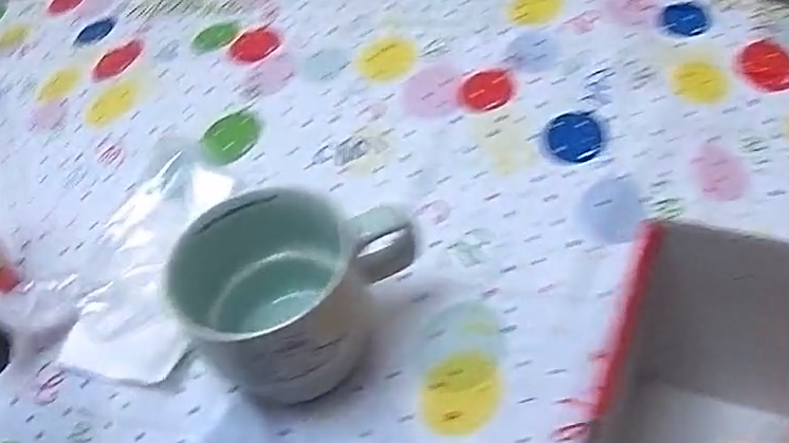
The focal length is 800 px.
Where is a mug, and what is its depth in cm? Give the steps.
Pixel: (270, 277)
Edge pixels: (187, 226), (369, 325)
Span in pixels = sqrt((369 - 187)^2 + (325 - 226)^2) = 207 px
Real span: about 10.5 cm
Depth = focal length * real span / span in pixels = 800 * 10.5 / 207 = 40.6 cm
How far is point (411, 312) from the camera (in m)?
0.417
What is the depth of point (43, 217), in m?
0.552
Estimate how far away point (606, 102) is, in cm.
48.6
